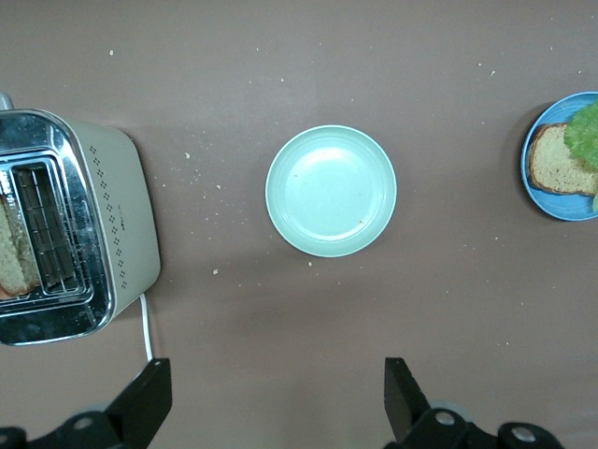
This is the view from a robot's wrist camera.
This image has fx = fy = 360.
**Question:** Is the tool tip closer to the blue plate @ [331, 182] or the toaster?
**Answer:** toaster

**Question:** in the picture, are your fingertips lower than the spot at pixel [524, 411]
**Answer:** no

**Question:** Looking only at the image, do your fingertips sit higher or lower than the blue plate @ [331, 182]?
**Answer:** lower

